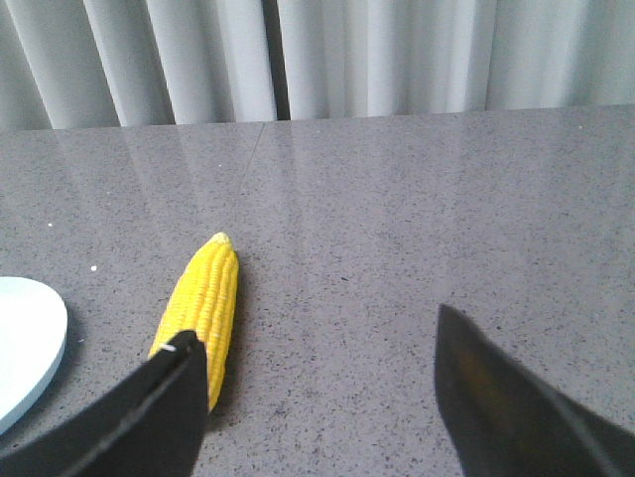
Which is further into the scene, pixel [200, 426] or pixel [139, 138]?
1. pixel [139, 138]
2. pixel [200, 426]
=> 1
Which is further into the scene, pixel [533, 346] or pixel [188, 166]?
1. pixel [188, 166]
2. pixel [533, 346]
=> 1
Which is further into the scene, pixel [314, 205] or pixel [169, 66]?
1. pixel [169, 66]
2. pixel [314, 205]
=> 1
From where this photo was taken, how far away is pixel [346, 246]?
1. 29 cm
2. 46 cm
=> 2
From pixel [139, 138], how far is pixel [533, 346]?
1. 27 cm
2. 6 cm
3. 13 cm
4. 58 cm
=> 4
